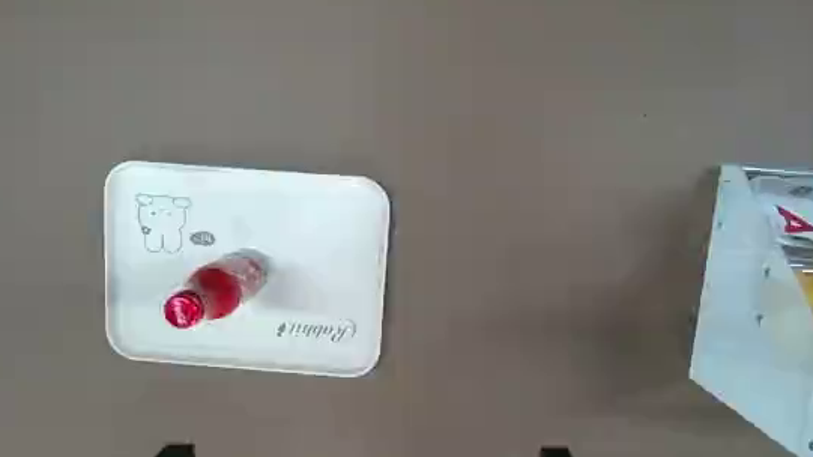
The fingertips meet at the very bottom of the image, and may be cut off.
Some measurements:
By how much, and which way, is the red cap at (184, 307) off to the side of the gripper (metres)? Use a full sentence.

The sideways correction needed to align the end effector with the red cap at (184, 307) is 0.170 m left.

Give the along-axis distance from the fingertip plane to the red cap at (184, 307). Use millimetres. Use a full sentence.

Projected onto the approach axis, the distance from the fingertips to the red cap at (184, 307) comes to 303 mm.

